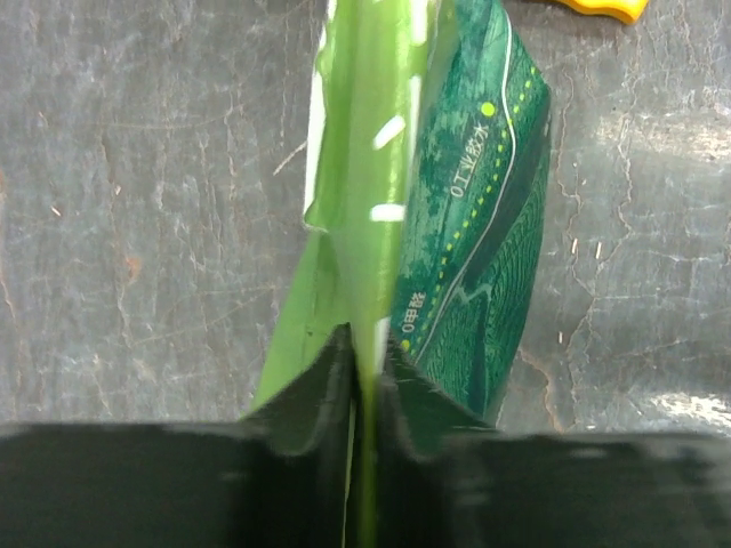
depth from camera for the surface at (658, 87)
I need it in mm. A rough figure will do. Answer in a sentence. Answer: In camera coordinates, the surface at (658, 87) has a depth of 258 millimeters.
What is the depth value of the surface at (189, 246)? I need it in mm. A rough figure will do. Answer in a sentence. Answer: The surface at (189, 246) is at a depth of 354 millimeters.
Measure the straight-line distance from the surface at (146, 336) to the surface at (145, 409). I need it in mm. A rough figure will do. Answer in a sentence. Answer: The straight-line distance between the surface at (146, 336) and the surface at (145, 409) is 54 millimeters.
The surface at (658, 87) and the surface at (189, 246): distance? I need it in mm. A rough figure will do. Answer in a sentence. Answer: The surface at (658, 87) and the surface at (189, 246) are 308 millimeters apart.
